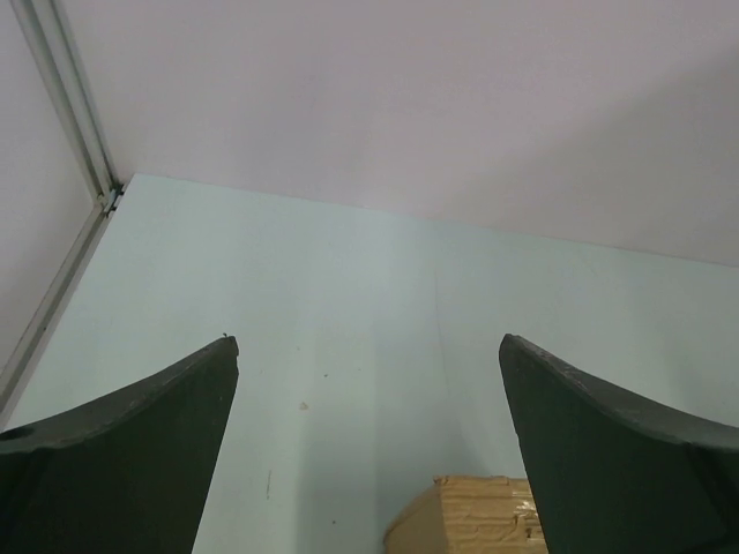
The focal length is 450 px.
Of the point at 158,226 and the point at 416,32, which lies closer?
the point at 416,32

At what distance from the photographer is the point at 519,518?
0.927 feet

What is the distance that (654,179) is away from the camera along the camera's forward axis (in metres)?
0.613

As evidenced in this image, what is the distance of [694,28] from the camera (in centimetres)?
45.3

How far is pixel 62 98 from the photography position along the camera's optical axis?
19.53 inches

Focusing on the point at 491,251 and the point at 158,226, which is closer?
the point at 158,226

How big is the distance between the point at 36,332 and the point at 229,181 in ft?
0.958

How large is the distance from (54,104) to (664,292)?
0.853 meters

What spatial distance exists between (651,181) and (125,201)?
2.335 feet

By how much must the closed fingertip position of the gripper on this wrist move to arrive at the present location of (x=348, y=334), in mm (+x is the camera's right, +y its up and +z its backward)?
(-28, -46, -392)

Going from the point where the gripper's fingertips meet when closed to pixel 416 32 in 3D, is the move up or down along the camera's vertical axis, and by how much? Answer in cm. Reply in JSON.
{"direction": "up", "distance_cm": 27.3}

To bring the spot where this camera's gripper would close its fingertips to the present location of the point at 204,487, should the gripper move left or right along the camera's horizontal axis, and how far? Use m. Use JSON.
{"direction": "left", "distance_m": 0.042}

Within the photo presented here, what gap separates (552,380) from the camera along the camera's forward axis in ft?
0.344

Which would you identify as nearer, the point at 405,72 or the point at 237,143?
the point at 405,72

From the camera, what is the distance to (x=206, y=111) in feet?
1.765

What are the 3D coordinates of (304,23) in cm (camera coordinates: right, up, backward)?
(-7.0, 26.1, -45.5)

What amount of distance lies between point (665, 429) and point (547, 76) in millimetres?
517

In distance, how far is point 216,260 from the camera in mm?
566

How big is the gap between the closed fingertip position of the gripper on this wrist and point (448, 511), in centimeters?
18.5

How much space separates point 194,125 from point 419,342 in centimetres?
38.5

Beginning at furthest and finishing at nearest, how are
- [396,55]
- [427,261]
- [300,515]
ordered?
1. [427,261]
2. [396,55]
3. [300,515]

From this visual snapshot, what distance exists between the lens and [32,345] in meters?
0.474

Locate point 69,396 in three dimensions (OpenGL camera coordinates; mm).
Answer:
(-298, -114, -439)

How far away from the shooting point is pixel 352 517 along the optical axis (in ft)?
1.393

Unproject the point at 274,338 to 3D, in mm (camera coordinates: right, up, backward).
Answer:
(-114, -67, -518)

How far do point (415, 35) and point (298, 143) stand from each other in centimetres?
19.5

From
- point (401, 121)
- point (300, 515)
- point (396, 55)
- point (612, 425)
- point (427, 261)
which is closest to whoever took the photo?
point (612, 425)
